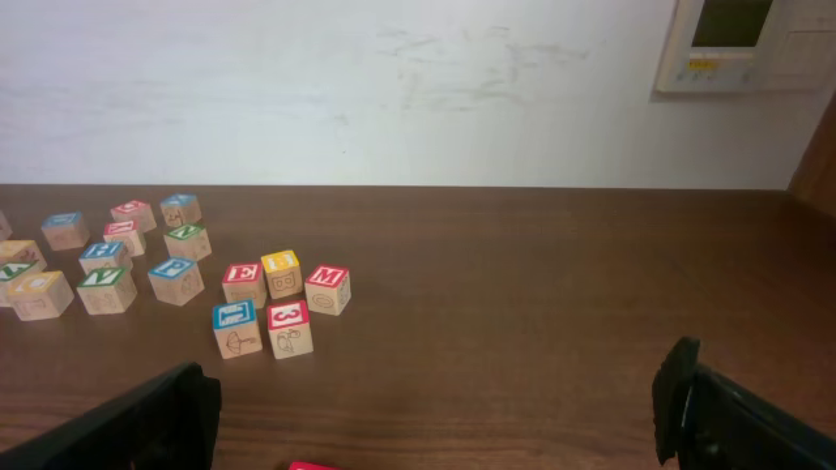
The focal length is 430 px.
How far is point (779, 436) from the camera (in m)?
0.062
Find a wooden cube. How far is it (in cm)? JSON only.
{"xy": [175, 278], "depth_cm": 37.3}
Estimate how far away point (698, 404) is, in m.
0.079
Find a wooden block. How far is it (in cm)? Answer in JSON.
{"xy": [329, 282], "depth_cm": 36.7}
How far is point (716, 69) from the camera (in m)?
0.542
